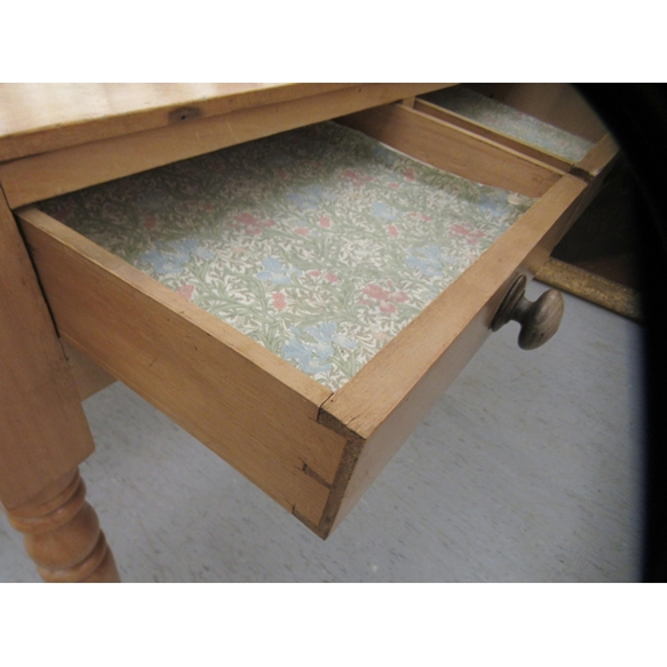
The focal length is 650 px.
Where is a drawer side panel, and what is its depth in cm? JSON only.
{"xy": [188, 367], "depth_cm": 42.1}
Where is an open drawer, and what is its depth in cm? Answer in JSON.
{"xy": [300, 288], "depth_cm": 54.0}
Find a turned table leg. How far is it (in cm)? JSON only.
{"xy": [64, 534], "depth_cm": 59.8}
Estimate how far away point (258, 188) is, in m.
0.68
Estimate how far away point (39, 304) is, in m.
0.48
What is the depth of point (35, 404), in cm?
50.1
